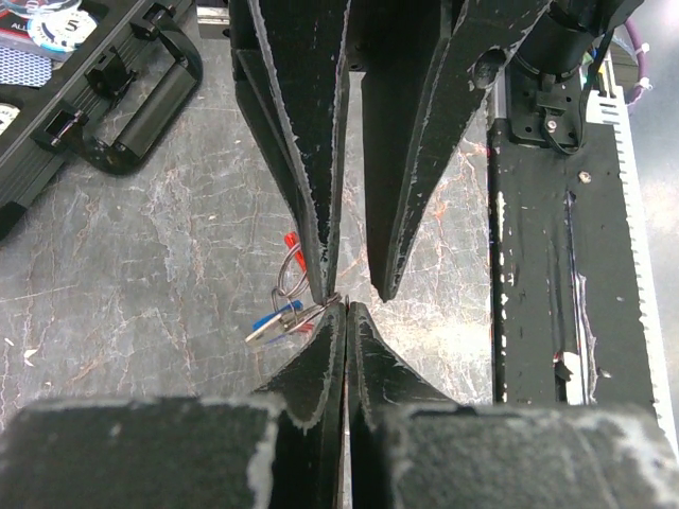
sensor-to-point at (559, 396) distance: 330mm
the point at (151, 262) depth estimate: 353mm
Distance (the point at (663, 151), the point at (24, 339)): 550mm
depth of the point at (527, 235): 375mm
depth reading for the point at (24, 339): 328mm
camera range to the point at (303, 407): 72mm
